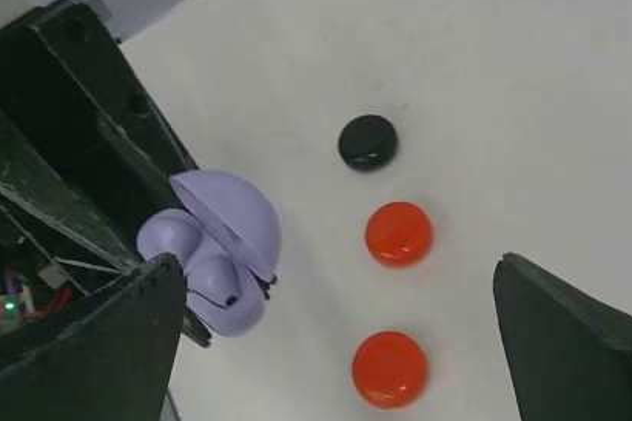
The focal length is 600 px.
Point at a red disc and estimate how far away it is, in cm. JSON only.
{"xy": [390, 367], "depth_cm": 38.2}
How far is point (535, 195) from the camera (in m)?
0.43
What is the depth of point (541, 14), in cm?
51.3
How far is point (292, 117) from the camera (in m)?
0.54
